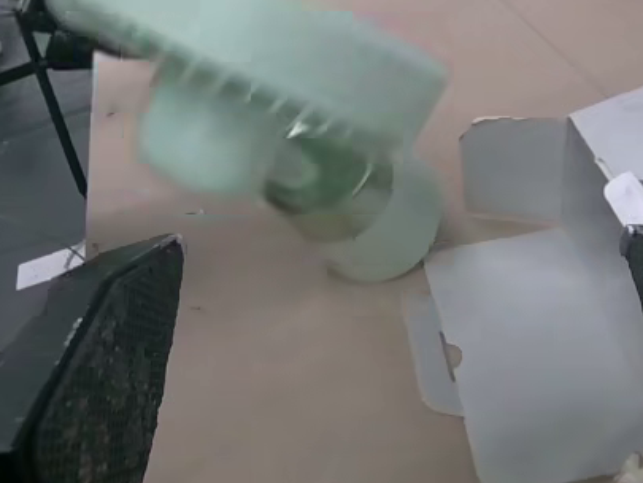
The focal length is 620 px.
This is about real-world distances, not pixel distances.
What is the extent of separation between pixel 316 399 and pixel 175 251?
0.773 ft

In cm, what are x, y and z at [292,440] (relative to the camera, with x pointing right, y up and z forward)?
(-1.4, -9.5, 30.9)

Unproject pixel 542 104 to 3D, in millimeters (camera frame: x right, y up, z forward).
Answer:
(157, 98, 428)

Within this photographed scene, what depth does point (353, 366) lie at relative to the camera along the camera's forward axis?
327 millimetres

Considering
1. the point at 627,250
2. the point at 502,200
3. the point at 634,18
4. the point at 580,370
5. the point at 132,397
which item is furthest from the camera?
the point at 634,18

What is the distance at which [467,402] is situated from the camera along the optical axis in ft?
0.984

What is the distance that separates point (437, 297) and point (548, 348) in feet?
0.210

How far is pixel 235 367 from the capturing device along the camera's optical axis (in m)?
0.343

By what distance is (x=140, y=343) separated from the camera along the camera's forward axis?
0.082 meters

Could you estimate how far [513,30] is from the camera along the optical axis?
493 mm

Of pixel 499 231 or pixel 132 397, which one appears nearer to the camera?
pixel 132 397

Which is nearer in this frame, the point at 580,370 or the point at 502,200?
the point at 580,370

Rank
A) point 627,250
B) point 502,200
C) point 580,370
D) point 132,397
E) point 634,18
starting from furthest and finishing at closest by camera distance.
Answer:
point 634,18, point 502,200, point 580,370, point 627,250, point 132,397

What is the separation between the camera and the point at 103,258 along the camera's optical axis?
0.084 m

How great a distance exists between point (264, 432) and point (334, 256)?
0.097 metres

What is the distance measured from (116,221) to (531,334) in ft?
0.945

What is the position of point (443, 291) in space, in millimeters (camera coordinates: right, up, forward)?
(67, -27, 343)

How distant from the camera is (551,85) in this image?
439 mm

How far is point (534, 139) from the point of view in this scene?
31.8cm

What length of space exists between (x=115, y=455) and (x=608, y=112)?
286mm

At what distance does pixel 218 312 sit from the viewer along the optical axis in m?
0.370

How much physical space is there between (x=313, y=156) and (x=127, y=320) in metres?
0.203

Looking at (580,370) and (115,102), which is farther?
(115,102)
